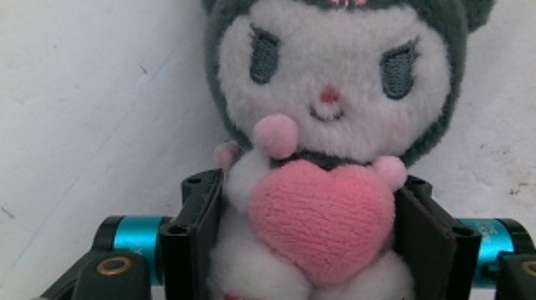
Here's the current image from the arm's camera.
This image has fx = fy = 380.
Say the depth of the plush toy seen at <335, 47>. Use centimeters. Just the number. 7.9
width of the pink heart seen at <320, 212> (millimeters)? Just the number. 26
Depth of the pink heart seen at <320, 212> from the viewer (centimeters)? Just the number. 6.9
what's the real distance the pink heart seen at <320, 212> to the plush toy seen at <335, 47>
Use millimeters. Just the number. 35
